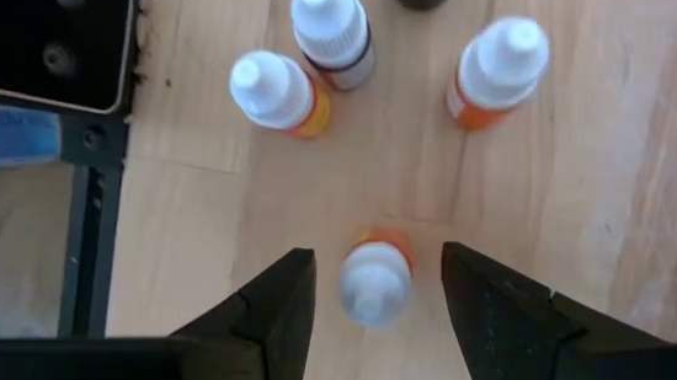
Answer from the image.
Q1. Which is the more distant of the spot at pixel [576, 158] and the lemon yellow bottle at [373, 281]?
A1. The spot at pixel [576, 158].

Q2. Taking depth into account, what's the distance between the orange bottle at [500, 64] and the lemon yellow bottle at [373, 281]? Roughly is fine.
A2. About 2 inches.

Q3. I'd like to know the distance between the spot at pixel [576, 158] and the spot at pixel [556, 325]. Roughly is fine.
A3. About 3 inches.

Q4. Which one is more in the foreground, the spot at pixel [556, 325] or the spot at pixel [219, 111]?
A4. The spot at pixel [556, 325].

Q5. Which is further off, the spot at pixel [44, 129] or the orange bottle at [500, 64]?
A5. The spot at pixel [44, 129].

Q6. the camera and the spot at pixel [435, 263] less than 10 inches apart? Answer yes or no.
A6. Yes.

Q7. Along the viewing direction, how far away is the spot at pixel [195, 306]? Roughly is fine.
A7. About 5 inches.

Q8. In this picture, how far from the camera is the spot at pixel [129, 181]? Roughly is fine.
A8. About 5 inches.

